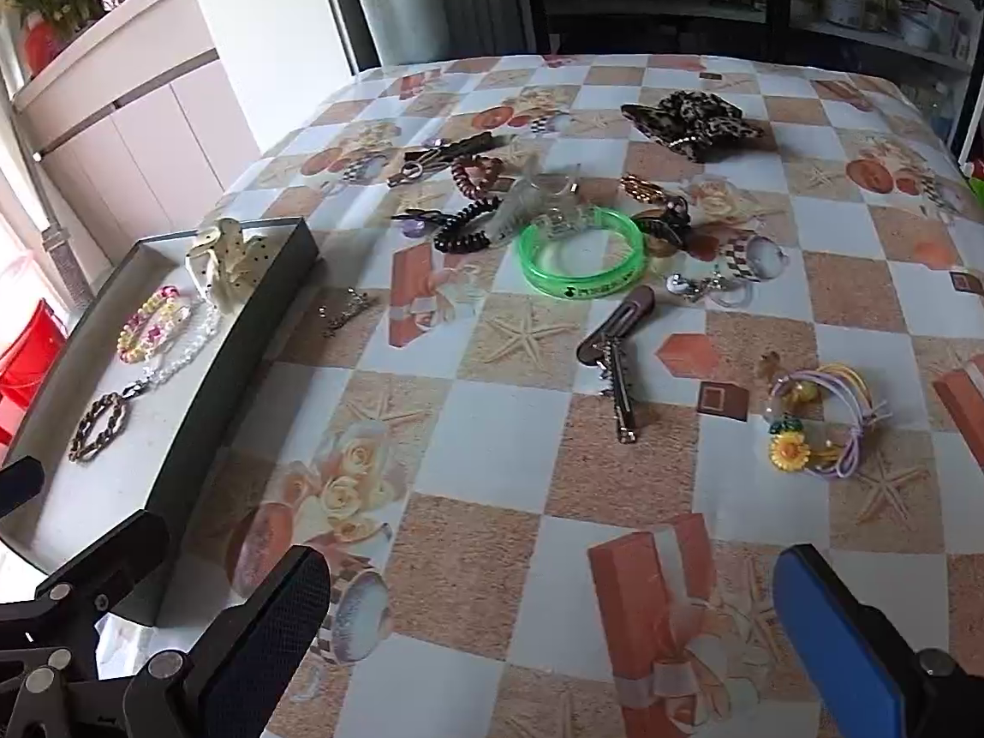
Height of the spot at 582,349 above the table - 0.0 centimeters
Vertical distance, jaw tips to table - 8.4 centimeters
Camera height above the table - 21.1 centimeters
